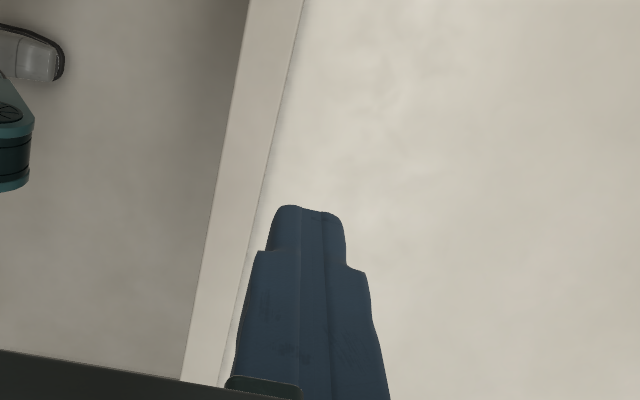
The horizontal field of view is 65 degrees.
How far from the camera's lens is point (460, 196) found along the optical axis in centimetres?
33.6

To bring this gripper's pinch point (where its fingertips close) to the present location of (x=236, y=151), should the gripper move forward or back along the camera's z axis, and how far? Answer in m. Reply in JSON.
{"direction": "forward", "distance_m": 0.161}

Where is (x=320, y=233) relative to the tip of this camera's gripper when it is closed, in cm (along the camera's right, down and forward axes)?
(0.5, -0.2, -1.7)

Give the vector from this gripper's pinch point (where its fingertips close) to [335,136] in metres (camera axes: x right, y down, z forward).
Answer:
(0.015, -0.052, 0.163)

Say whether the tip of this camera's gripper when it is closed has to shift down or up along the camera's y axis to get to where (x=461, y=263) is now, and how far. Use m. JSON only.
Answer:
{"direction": "down", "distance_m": 0.034}

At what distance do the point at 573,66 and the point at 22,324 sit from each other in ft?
4.776

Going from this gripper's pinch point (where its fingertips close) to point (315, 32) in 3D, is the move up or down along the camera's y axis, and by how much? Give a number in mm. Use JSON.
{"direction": "up", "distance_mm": 108}

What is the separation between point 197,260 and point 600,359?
3.316 ft

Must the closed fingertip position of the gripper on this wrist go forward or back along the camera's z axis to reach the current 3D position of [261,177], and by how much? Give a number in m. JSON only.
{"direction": "forward", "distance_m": 0.168}

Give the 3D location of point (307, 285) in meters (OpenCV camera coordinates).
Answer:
(-0.003, 0.019, 0.112)

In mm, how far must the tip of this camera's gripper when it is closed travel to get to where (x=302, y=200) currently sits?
182

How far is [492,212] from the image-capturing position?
34.1cm

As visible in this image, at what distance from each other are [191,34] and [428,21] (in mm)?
844

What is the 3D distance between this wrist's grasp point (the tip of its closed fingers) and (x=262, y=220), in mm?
190

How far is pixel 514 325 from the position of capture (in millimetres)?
383

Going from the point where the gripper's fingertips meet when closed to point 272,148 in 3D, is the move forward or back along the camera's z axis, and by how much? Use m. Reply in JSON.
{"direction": "forward", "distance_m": 0.166}

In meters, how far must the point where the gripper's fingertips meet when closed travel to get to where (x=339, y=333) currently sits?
0.057

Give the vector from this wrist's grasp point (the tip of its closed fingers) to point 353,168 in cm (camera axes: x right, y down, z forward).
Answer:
(2.7, -3.2, 17.3)

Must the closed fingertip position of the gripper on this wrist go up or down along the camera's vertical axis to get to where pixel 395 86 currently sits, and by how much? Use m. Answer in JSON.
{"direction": "up", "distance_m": 0.080}

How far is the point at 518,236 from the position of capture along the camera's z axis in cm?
35.0
